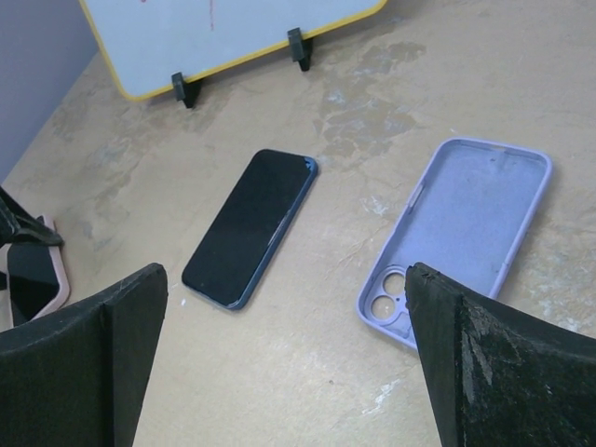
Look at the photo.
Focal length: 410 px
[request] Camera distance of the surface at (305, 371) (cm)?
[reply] 27.1 cm
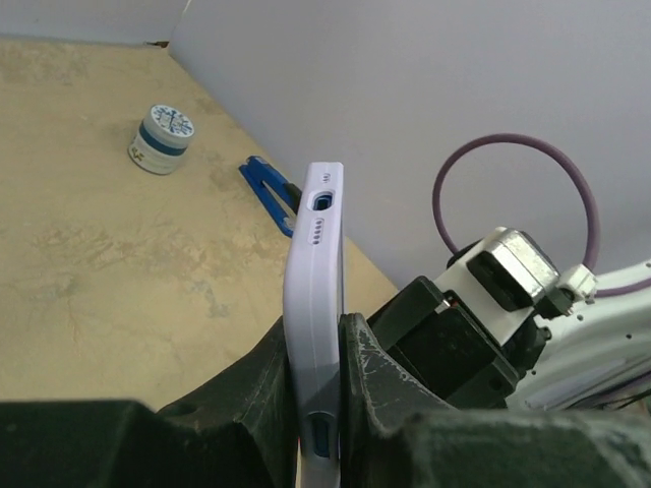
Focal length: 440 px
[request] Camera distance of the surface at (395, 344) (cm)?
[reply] 26.9 cm
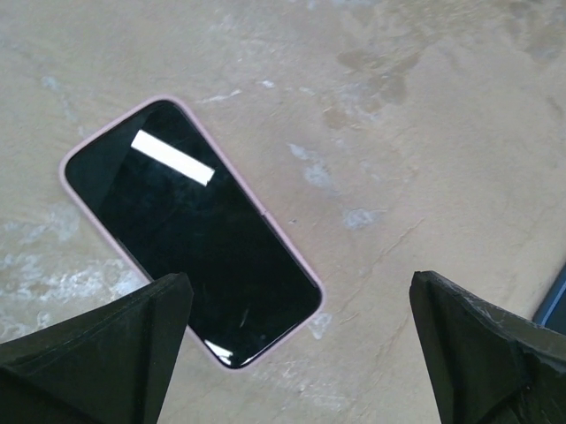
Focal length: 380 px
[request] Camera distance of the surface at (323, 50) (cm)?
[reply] 22.5 cm
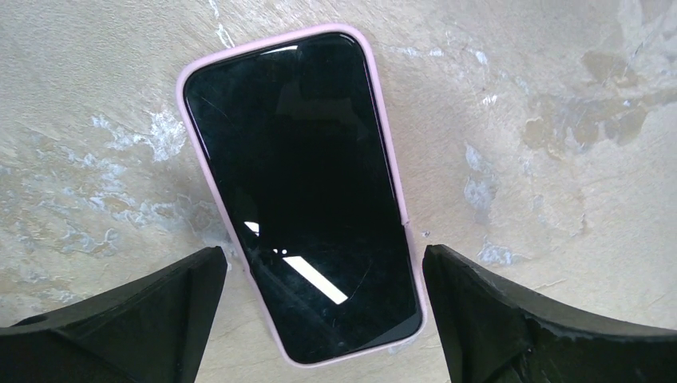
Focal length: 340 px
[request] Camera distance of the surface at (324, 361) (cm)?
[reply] 17.2 cm
